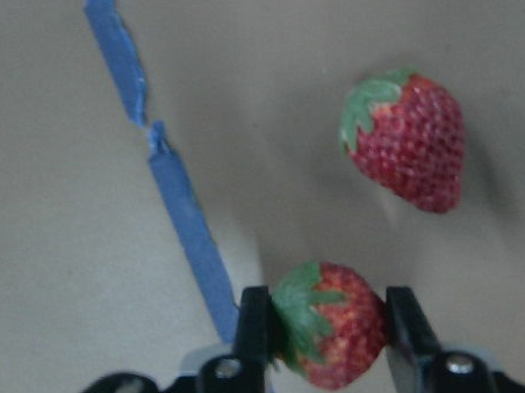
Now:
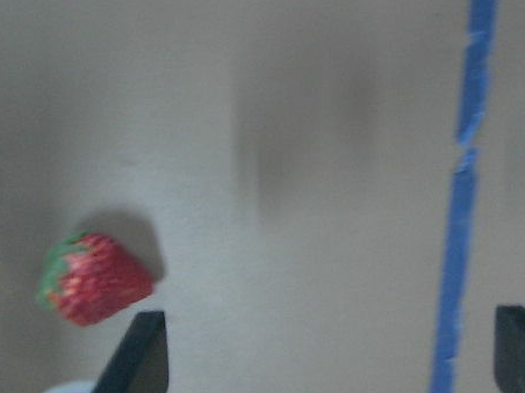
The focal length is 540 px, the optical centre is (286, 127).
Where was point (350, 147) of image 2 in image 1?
[12, 183]
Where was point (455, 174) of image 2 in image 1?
[152, 159]
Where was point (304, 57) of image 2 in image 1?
out of view
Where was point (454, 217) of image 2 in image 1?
[175, 209]
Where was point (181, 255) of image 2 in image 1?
out of view
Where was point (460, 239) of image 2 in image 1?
[195, 230]
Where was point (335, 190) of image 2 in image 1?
[22, 238]
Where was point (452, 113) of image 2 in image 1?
[108, 92]
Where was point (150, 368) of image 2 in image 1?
on the gripper
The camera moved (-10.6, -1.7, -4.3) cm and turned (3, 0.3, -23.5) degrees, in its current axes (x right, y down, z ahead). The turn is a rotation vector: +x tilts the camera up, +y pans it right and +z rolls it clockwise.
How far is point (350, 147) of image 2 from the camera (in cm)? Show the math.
Match in image 1: (12, 183)
Lens distortion: small
With the camera's turn undone = (12, 183) rotated by (-3, -0.3, 23.5) degrees = (3, 96)
Disparity in x = 3 - 350 = -347 px
Pixels from centre = 3 - 286 = -283 px
Depth = (focal length × move right - pixels from centre × move ahead) / disparity = (540 × (-10.6) - (-283) × (-4.3)) / (-347) = (-5724 - 1216.9) / (-347) = -6940.9 / (-347) = 20.0 cm
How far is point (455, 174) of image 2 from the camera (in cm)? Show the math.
Match in image 1: (152, 159)
Lens distortion: small
With the camera's turn undone = (152, 159) rotated by (-3, -0.3, 23.5) degrees = (141, 130)
Disparity in x = 141 - 455 = -314 px
Pixels from centre = 141 - 286 = -145 px
Depth = (focal length × move right - pixels from centre × move ahead) / disparity = (540 × (-10.6) - (-145) × (-4.3)) / (-314) = (-5724 - 623.5) / (-314) = -6347.5 / (-314) = 20.2 cm
